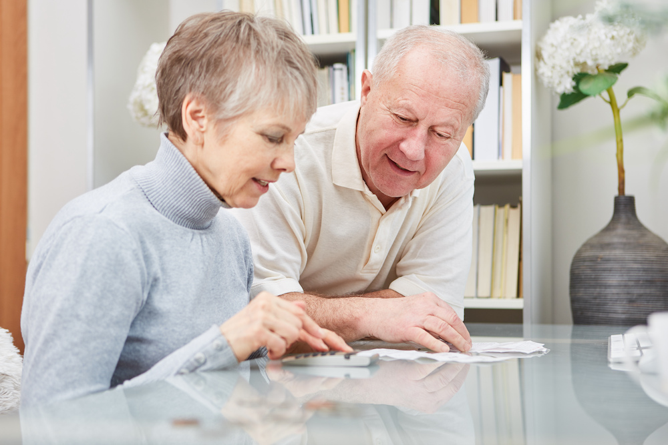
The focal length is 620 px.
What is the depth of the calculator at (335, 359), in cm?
83.7
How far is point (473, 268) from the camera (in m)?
2.082
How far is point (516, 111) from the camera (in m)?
2.039
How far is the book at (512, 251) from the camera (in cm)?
206.2
